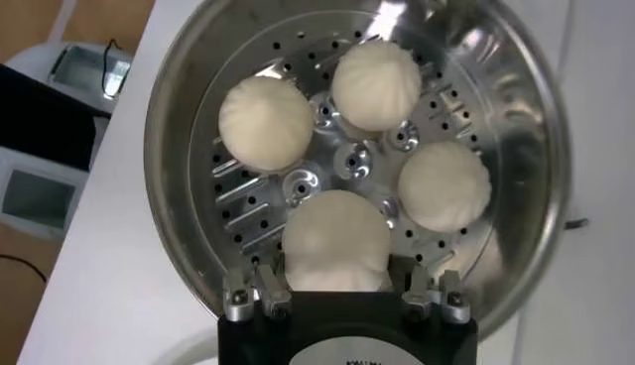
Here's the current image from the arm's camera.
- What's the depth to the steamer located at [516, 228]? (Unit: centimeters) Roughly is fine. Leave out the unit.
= 27
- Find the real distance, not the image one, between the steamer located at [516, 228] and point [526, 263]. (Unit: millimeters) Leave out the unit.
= 42
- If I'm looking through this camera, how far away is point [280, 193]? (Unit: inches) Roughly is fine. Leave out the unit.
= 11
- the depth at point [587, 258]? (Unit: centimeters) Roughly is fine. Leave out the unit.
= 45
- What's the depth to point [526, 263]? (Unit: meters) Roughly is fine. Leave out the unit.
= 0.23
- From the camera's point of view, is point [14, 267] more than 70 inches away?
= No.
